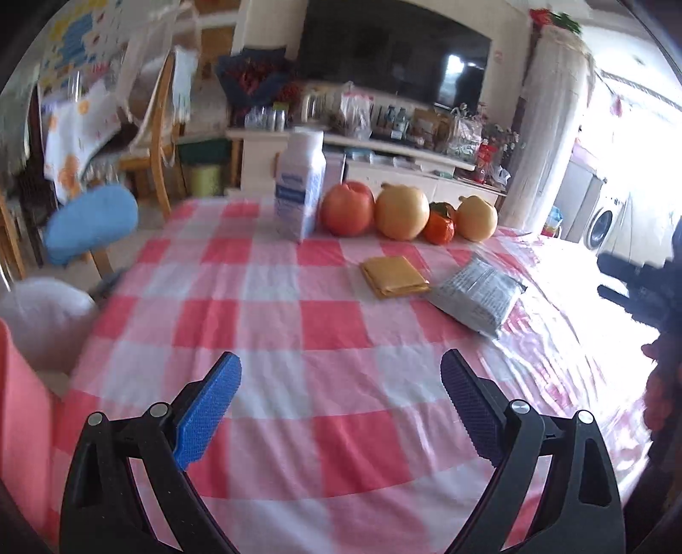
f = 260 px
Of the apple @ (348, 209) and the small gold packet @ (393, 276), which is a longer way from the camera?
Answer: the apple
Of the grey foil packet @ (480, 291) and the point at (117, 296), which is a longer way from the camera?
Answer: the grey foil packet @ (480, 291)
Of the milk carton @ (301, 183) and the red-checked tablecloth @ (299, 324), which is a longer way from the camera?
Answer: the milk carton
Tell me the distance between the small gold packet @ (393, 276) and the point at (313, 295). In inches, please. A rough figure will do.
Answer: about 3 inches
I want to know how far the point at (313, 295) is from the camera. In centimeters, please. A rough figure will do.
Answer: about 25 centimeters
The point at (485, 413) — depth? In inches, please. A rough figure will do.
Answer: about 3 inches
